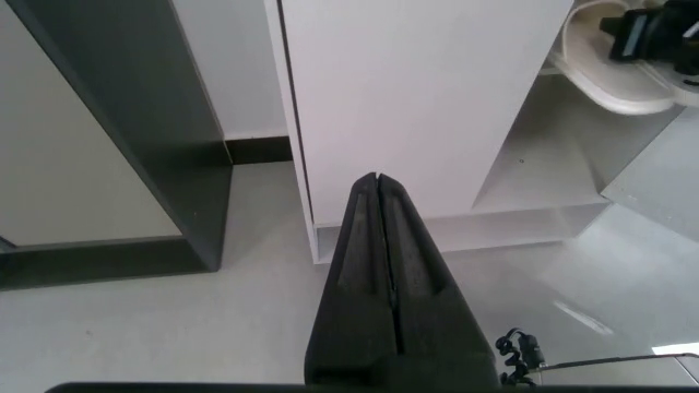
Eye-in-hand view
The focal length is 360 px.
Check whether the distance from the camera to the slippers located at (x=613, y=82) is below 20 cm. No
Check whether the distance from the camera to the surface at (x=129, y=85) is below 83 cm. Yes
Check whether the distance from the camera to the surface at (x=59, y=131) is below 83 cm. Yes
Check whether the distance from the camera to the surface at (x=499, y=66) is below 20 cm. No
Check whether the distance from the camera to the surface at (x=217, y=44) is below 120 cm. Yes
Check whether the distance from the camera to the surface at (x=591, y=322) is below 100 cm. Yes
